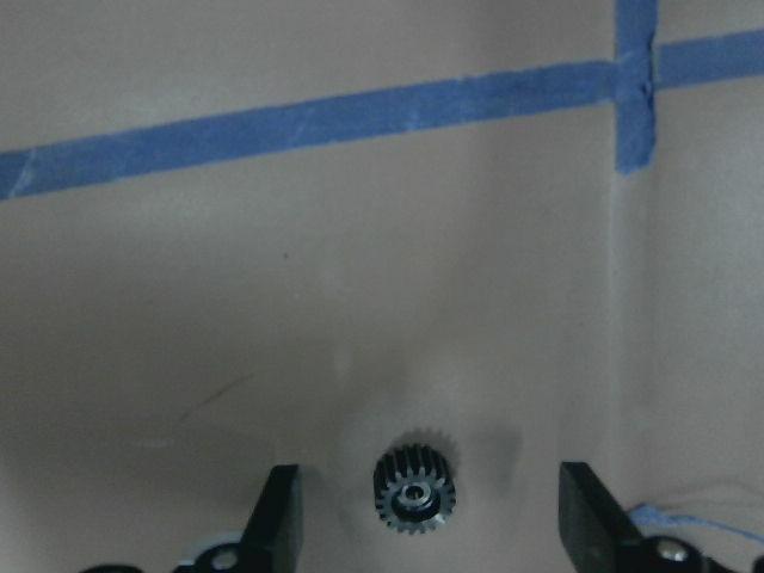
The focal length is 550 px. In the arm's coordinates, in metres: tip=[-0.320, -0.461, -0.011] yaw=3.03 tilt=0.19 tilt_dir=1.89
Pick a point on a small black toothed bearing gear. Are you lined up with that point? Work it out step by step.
Small black toothed bearing gear: pixel (414, 494)
Going straight down, the gripper lands at: (428, 487)
Gap right in the image ≈ -0.004 m
Gap up in the image ≈ 0.001 m
Image right, in the arm's axes = (cos(yaw), sin(yaw)) = (cos(3.03), sin(3.03)) = (-0.994, 0.111)
Image up, in the arm's axes = (-sin(yaw), cos(yaw)) = (-0.111, -0.994)
Move = gap right × image right + gap up × image up = -0.004 × (-0.994, 0.111) + 0.001 × (-0.111, -0.994) = (0.004, -0.001) m
New position = tip + move = (-0.320, -0.461) + (0.004, -0.001) = (-0.316, -0.462) m
Distance to move = √(0.004² + (-0.001)²) = 0.004 m
Lined up (within 0.02 m)? 0.004 < 0.02, so yes
